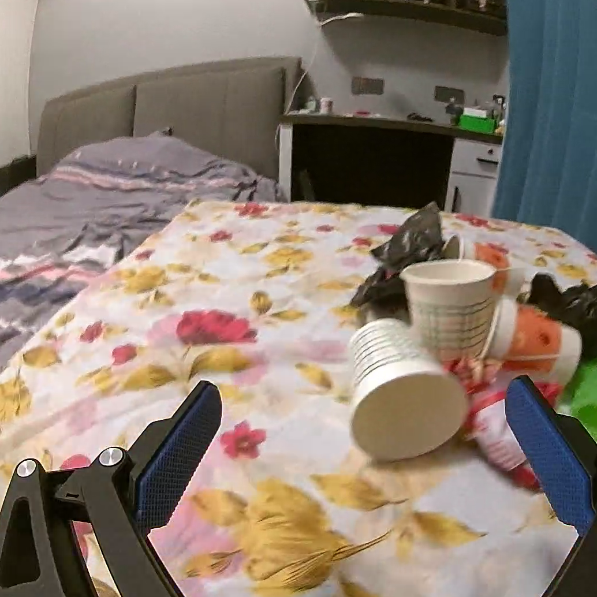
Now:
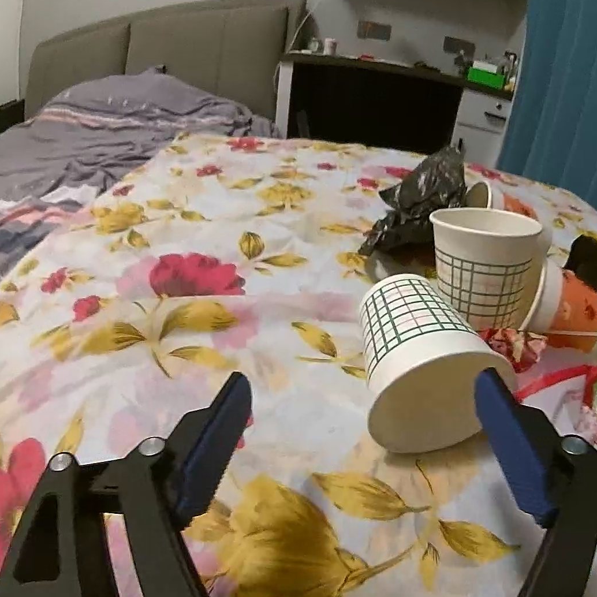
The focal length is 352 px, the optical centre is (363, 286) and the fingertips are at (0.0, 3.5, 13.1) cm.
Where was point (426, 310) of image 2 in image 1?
[393, 346]
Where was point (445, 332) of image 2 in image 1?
[405, 361]
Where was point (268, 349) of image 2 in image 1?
[276, 385]
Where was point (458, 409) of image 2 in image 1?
[425, 422]
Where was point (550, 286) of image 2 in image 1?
[504, 320]
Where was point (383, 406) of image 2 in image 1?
[360, 421]
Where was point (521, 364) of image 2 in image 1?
[480, 385]
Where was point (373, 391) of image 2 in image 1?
[351, 409]
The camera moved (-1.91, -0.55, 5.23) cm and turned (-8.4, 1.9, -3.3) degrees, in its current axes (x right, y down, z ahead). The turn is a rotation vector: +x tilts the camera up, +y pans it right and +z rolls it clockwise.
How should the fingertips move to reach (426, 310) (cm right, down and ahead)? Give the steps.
Match in image 1: (393, 346)
Lens distortion: small
With the camera's turn undone = (393, 346) rotated by (8.4, -1.9, 3.3) degrees = (379, 295)
Disparity in x = 379 - 426 = -47 px
Pixels from centre = 379 - 363 = 16 px
Depth = (focal length · move right - pixels from centre · move ahead) / disparity = (352 · (-1.91) - 16 · 5.23) / (-47) = (-672.32 - 83.68) / (-47) = -756 / (-47) = 16.1 cm
Right of the camera = (x - centre x) · depth / focal length = (426 - 363) · 16.1 / 352 = 2.9 cm
Down from the camera = (y - centre y) · depth / focal length = (310 - 286) · 16.1 / 352 = 1.1 cm
Offset = (right, down, depth) - fingertips = (2.9, 1.1, 16.1) - (0.0, 3.5, 13.1) = (2.9, -2.4, 3.0) cm
Between the fingers? no
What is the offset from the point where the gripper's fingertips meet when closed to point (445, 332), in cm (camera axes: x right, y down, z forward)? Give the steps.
Match in image 1: (405, 361)
Lens distortion: small
With the camera's turn undone = (405, 361) rotated by (8.4, -1.9, 3.3) degrees = (390, 310)
Disparity in x = 390 - 445 = -55 px
Pixels from centre = 390 - 363 = 27 px
Depth = (focal length · move right - pixels from centre · move ahead) / disparity = (352 · (-1.91) - 27 · 5.23) / (-55) = (-672.32 - 141.21) / (-55) = -813.53 / (-55) = 14.8 cm
Right of the camera = (x - centre x) · depth / focal length = (445 - 363) · 14.8 / 352 = 3.4 cm
Down from the camera = (y - centre y) · depth / focal length = (332 - 286) · 14.8 / 352 = 1.9 cm
Offset = (right, down, depth) - fingertips = (3.4, 1.9, 14.8) - (0.0, 3.5, 13.1) = (3.4, -1.6, 1.7) cm
Between the fingers? no
